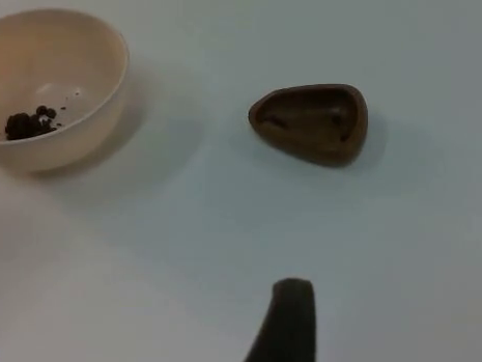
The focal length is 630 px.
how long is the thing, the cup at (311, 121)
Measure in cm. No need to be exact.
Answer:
9 cm.
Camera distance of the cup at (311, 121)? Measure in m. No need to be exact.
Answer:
0.52 m.
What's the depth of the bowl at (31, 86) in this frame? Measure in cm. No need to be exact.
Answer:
54 cm.
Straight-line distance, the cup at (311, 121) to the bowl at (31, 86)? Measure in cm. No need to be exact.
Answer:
24 cm.
